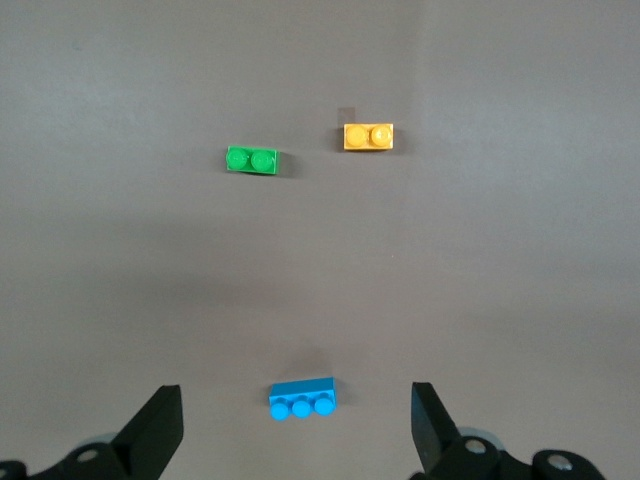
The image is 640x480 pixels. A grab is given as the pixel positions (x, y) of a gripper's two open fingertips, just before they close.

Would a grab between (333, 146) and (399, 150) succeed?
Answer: Yes

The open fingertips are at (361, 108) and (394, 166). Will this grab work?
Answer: Yes

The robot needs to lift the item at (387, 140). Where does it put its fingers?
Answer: [[366, 157], [367, 117]]

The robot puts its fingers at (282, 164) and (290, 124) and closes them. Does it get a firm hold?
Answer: No

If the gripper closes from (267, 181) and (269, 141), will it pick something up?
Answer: Yes

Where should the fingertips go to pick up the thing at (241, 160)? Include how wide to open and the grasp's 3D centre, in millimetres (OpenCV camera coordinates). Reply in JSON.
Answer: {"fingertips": [[254, 179], [256, 140]], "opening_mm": 50, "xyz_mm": [-90, -111, 514]}

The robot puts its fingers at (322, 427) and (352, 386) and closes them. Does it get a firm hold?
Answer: No

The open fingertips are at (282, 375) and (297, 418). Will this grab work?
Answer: Yes

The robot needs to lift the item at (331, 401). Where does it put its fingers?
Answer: [[323, 371], [333, 415]]

